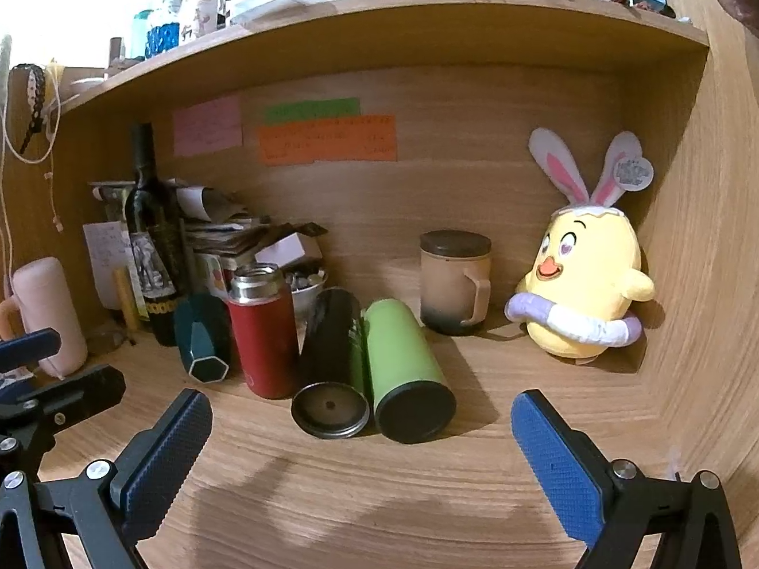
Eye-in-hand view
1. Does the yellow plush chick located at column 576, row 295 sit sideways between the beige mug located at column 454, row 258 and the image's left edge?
no
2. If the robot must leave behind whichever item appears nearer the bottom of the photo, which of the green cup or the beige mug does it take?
the beige mug
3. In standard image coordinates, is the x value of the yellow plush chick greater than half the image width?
yes
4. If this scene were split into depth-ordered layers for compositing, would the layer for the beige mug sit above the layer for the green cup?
no
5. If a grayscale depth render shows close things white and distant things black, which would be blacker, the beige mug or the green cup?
the beige mug
